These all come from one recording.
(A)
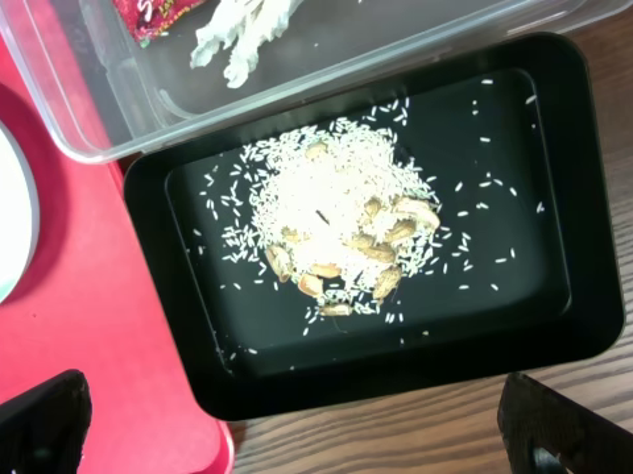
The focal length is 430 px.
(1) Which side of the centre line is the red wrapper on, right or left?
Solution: left
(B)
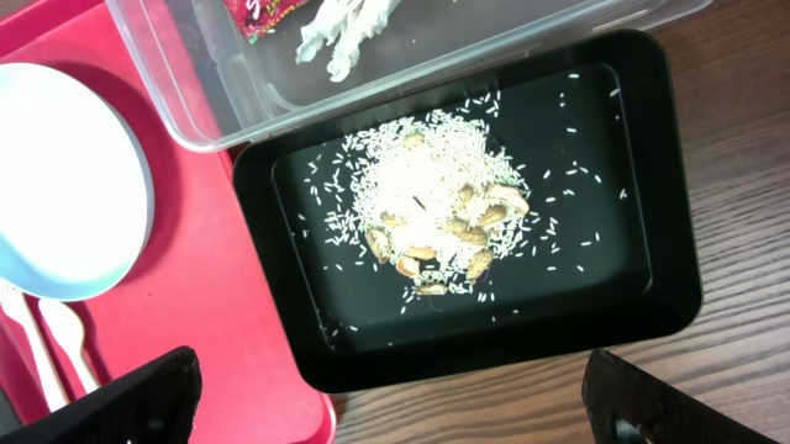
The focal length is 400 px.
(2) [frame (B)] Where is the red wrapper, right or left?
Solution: left
